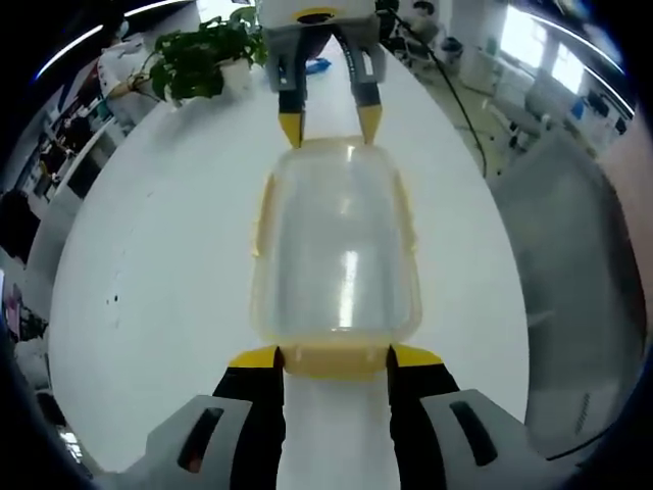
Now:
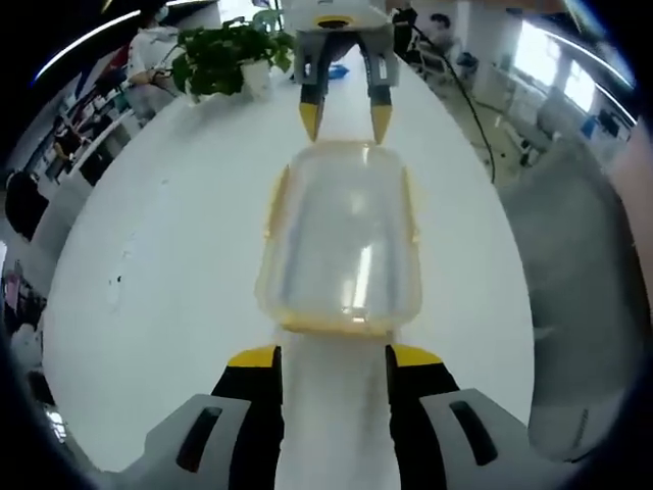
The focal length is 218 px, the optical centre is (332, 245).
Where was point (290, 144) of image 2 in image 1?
[274, 145]
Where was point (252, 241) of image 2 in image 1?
[243, 249]
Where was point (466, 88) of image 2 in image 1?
[451, 72]
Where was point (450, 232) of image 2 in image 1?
[441, 226]
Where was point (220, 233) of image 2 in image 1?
[211, 243]
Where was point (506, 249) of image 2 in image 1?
[498, 240]
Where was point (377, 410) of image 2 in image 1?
[377, 411]
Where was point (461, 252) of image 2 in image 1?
[453, 247]
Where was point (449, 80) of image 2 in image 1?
[433, 65]
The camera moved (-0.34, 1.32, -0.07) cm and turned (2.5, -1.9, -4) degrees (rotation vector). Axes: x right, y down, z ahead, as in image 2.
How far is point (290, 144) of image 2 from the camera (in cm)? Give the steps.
Same point in image 1: (274, 145)
Lens distortion: too large to triangulate
Estimated depth ≈ 33.3 cm
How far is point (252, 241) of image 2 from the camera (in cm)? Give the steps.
Same point in image 1: (243, 249)
Lens distortion: small
Corrected for the turn = (243, 249) rotated by (-2.5, 1.9, 4) degrees = (251, 253)
Disparity in y = 253 - 241 = 12 px
Pixels from centre = 253 - 245 = 8 px
Depth = (focal length · move down - pixels from centre · move ahead) / disparity = (218 · 1.32 - 8 · (-0.07)) / 12 = (287.76 - (-0.56)) / 12 = 288.32 / 12 = 24.0 cm
